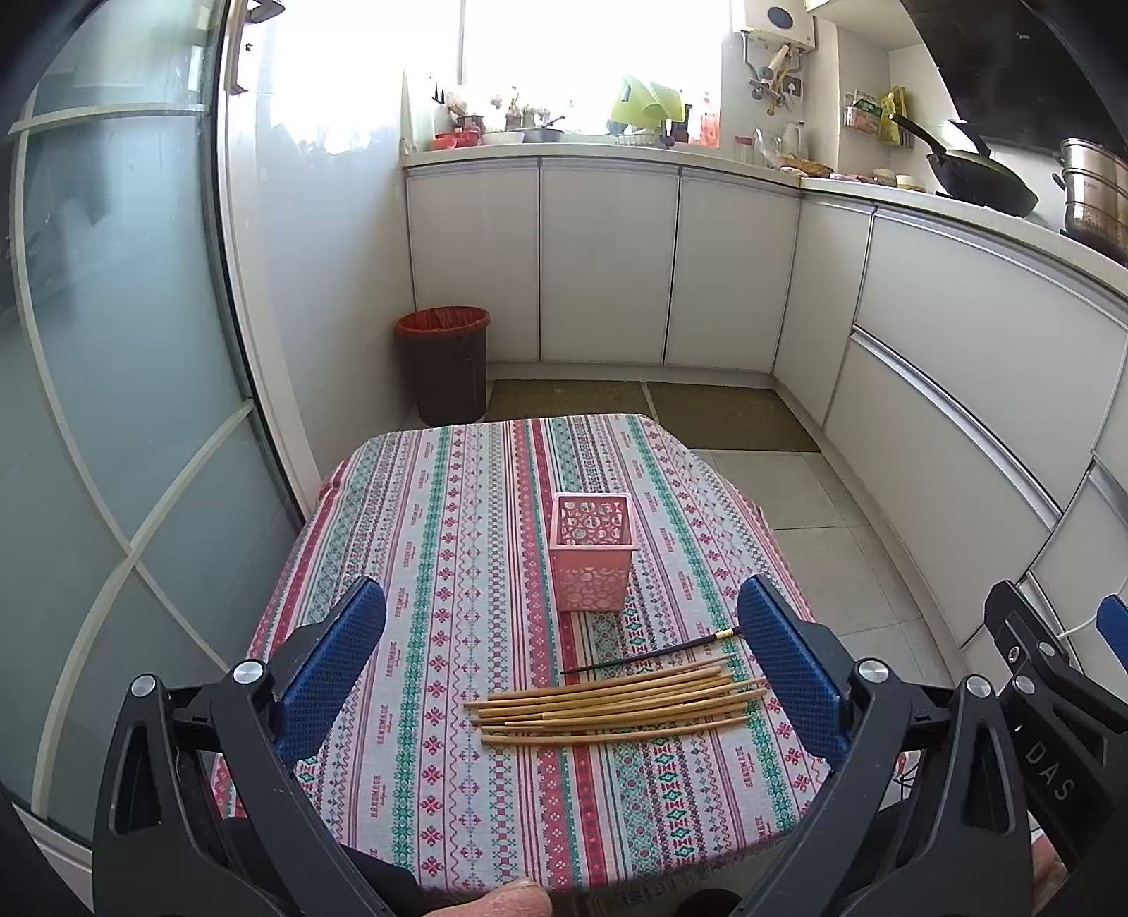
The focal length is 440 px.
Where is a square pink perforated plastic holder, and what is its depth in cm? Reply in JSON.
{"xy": [585, 574], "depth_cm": 39.5}
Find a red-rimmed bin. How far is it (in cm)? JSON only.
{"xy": [444, 338], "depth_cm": 104.7}
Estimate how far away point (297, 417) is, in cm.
52.3
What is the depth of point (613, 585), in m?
0.404
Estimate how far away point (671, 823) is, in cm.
24.7
